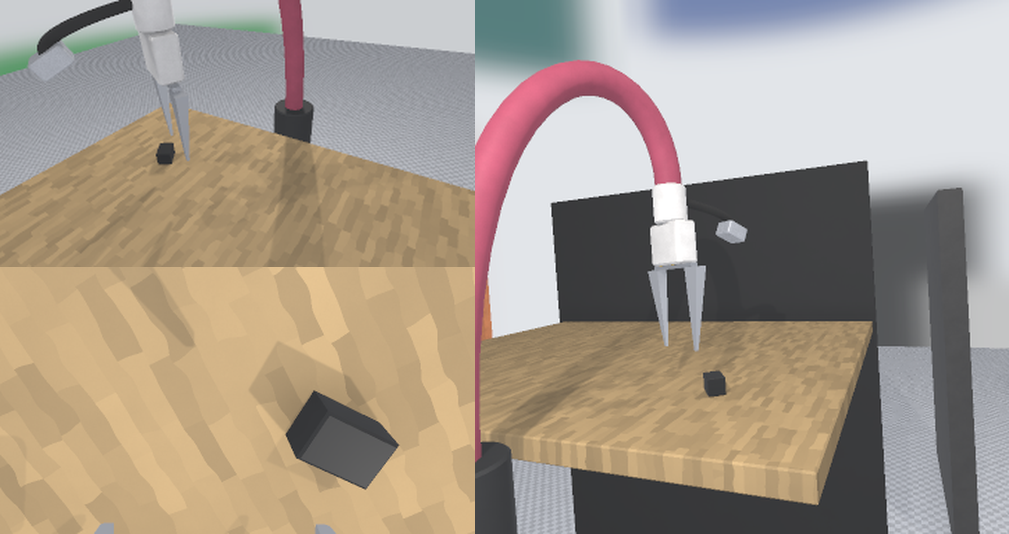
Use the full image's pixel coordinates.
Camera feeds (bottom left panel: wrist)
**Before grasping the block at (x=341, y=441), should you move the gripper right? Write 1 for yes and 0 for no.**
1

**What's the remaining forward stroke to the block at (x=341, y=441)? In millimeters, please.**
34 mm

